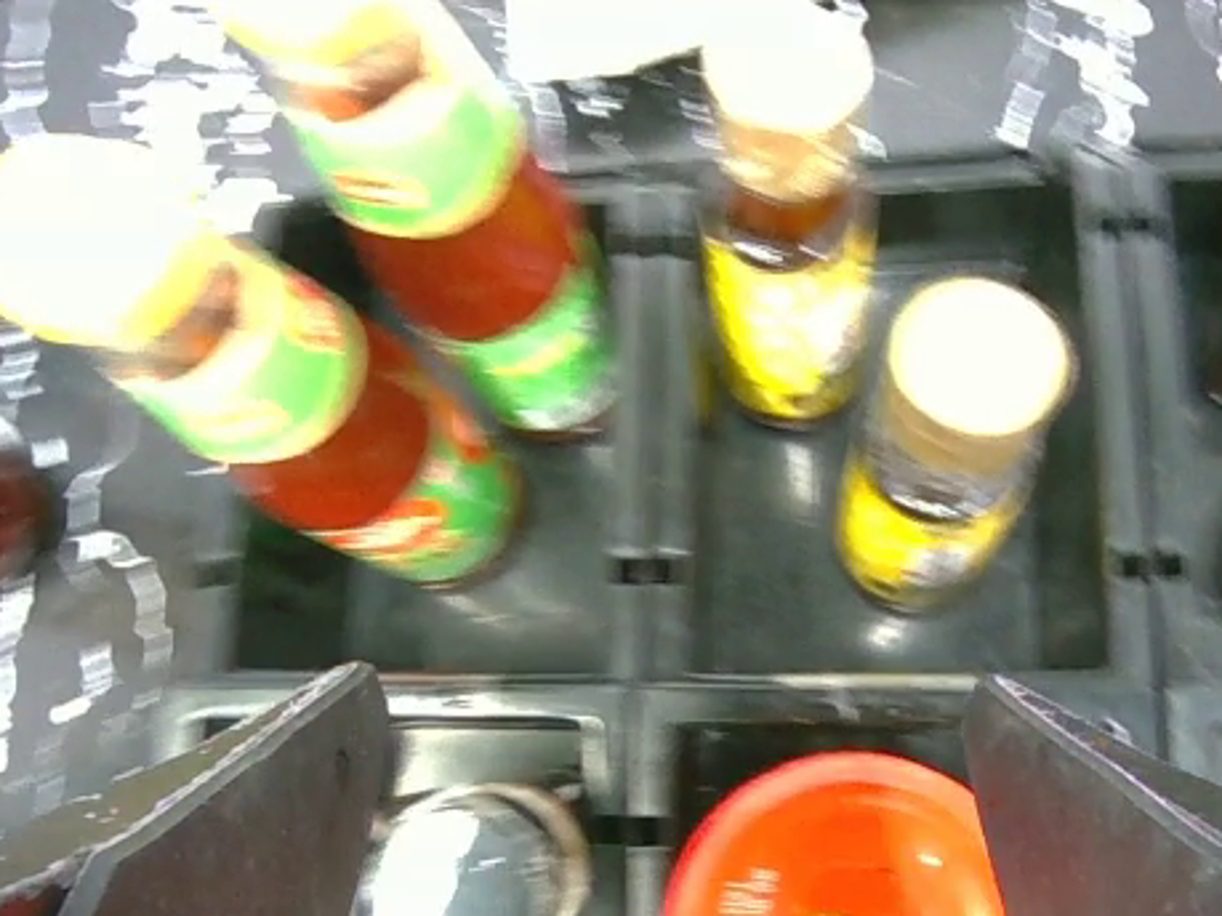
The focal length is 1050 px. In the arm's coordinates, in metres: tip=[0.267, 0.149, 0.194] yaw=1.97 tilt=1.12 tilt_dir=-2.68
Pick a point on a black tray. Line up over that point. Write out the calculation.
Black tray: at (768, 605)
Spot straight below the gripper: (737, 757)
Offset right in the image: about 0.004 m
Offset up in the image: about 0.051 m
Image right, in the arm's axes = (cos(yaw), sin(yaw)) = (cos(1.97), sin(1.97)) = (-0.389, 0.921)
Image up, in the arm's axes = (-sin(yaw), cos(yaw)) = (-0.921, -0.389)
Move = offset right * image right + offset up * image up = 0.004 * (-0.389, 0.921) + 0.051 * (-0.921, -0.389) = (-0.049, -0.016) m
Goal = tip + move = (0.267, 0.149) + (-0.049, -0.016) = (0.218, 0.133) m
Length of the move = sqrt((-0.049)^2 + (-0.016)^2) = 0.052 m
Lined up before moving (within 0.02 m)? 0.052 >= 0.02, so no
